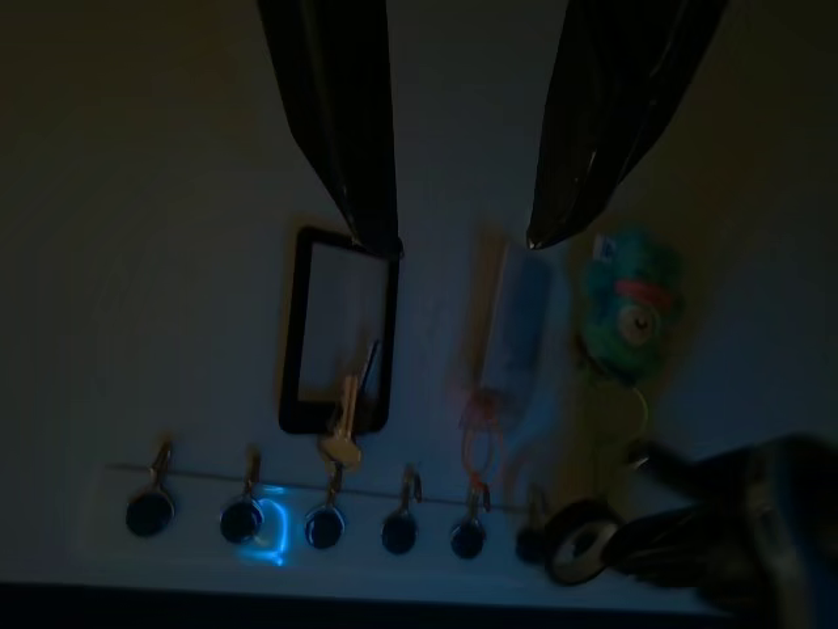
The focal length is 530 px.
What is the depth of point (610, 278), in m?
0.348
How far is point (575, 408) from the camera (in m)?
0.349
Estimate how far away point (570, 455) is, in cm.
34.5
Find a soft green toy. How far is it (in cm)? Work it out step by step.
Position in the image: (633, 278)
Edge pixels: (628, 384), (638, 230)
Span in pixels = sqrt((638 - 628)^2 + (384 - 230)^2) = 154 px
Physical span ≈ 10.5 cm
Depth = focal length * physical span / span in pixels = 530 * 10.5 / 154 = 36.1 cm
